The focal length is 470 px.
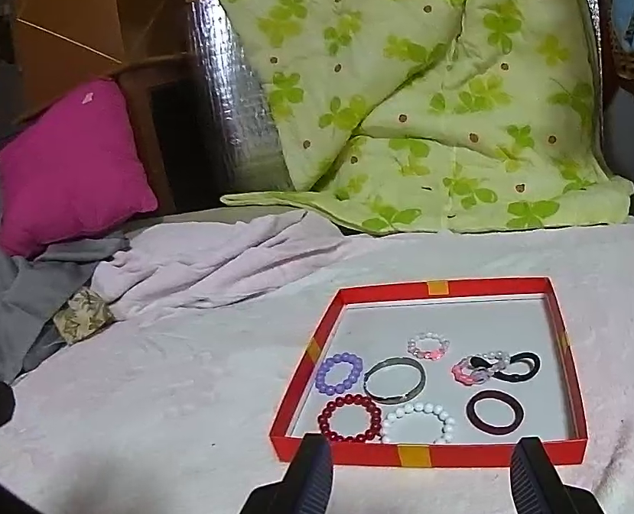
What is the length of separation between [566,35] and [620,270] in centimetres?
61.0

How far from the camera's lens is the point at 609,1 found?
2.246 feet

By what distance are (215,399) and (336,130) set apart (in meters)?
0.704

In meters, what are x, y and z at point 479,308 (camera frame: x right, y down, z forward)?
(0.193, 0.060, 0.537)

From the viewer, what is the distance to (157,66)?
1.103 m

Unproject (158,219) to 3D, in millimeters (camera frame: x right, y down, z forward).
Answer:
(-376, -95, 1068)

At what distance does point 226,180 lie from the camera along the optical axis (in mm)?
1298

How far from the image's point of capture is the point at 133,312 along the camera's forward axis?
0.821m

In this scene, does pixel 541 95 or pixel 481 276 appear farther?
pixel 541 95

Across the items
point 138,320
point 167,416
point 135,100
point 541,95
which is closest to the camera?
point 167,416

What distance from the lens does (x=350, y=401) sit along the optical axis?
0.438 meters

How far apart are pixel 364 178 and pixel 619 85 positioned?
26.15 inches

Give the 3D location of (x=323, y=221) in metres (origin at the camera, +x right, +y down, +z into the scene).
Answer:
(0.011, -0.067, 0.884)

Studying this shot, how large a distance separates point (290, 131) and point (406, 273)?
0.549 m

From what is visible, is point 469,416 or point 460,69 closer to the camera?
point 469,416

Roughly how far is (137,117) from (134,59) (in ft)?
0.507

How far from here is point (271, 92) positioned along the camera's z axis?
1100 mm

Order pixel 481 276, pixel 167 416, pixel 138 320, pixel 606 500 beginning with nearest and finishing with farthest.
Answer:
pixel 606 500, pixel 167 416, pixel 481 276, pixel 138 320

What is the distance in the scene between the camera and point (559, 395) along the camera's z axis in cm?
37.6

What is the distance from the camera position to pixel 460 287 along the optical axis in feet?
1.839

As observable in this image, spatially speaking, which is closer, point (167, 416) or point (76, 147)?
point (167, 416)

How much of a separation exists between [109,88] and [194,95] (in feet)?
0.924

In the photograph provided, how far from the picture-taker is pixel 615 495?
0.265m
